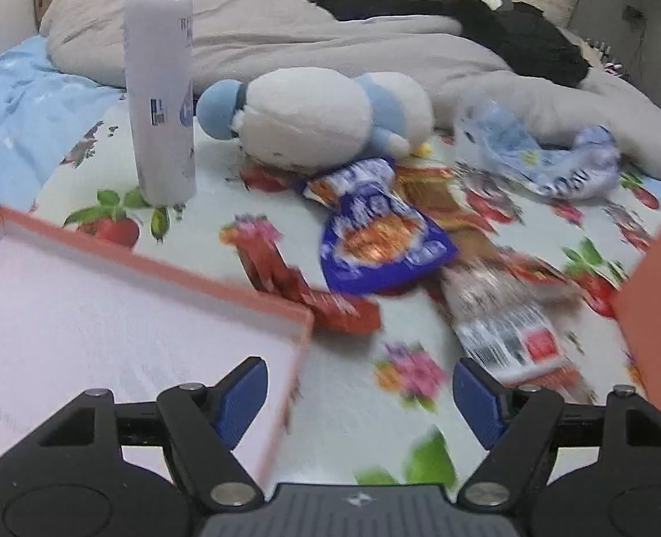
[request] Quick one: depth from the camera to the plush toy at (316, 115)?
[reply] 15.0 in
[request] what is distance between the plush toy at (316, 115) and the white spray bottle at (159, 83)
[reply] 5.8 in
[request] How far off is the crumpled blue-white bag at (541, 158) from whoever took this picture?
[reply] 21.3 in
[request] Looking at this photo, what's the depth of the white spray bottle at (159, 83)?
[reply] 12.1 in
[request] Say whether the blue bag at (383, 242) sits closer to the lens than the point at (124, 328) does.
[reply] No
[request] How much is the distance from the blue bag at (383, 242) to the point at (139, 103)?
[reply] 9.7 in
